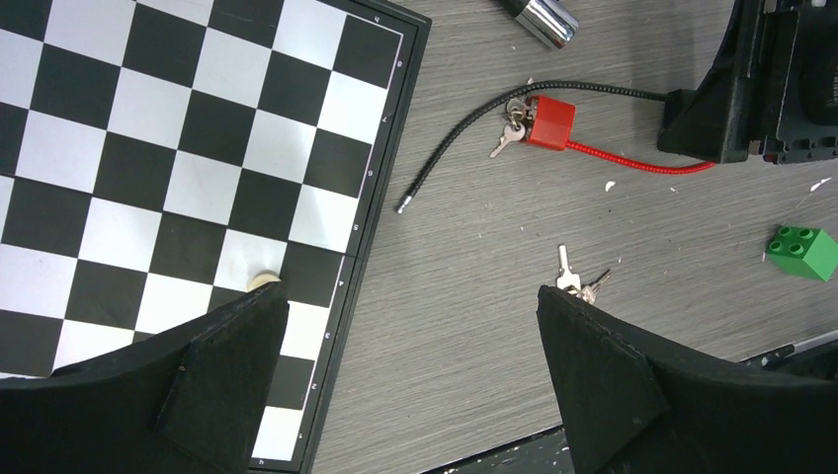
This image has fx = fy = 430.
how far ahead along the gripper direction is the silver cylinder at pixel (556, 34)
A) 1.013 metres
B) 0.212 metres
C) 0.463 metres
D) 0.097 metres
B
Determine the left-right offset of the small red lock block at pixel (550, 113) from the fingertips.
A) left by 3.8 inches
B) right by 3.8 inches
B
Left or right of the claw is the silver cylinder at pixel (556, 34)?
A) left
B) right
B
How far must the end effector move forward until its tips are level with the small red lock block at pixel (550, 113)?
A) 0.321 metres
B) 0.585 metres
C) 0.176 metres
C
